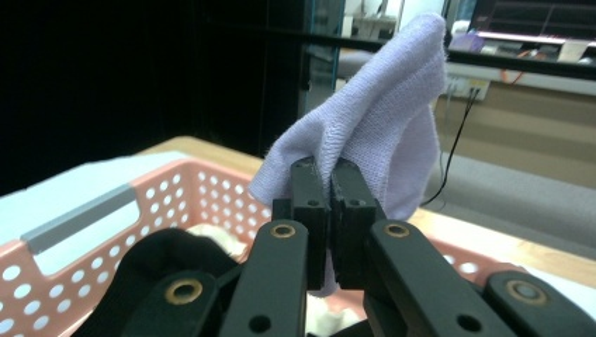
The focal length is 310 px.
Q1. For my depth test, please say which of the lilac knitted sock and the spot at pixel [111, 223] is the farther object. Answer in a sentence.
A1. Of the pair the lilac knitted sock and the spot at pixel [111, 223], the one farther out is the spot at pixel [111, 223].

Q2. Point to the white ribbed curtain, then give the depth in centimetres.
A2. I don't see any white ribbed curtain in this image.

